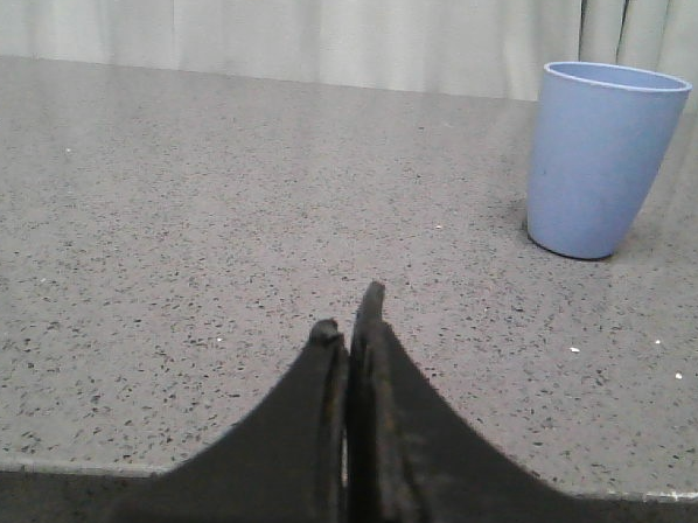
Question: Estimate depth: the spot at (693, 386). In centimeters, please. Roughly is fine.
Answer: 25 cm or so.

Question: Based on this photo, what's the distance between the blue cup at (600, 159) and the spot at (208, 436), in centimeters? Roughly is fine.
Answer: Around 24 cm, point to point.

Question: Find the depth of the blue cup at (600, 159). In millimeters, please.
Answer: Around 309 mm.

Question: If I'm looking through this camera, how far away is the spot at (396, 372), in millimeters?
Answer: Depth: 96 mm.

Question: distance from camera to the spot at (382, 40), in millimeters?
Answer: Maybe 731 mm.

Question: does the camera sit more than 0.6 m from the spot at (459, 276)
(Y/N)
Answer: N

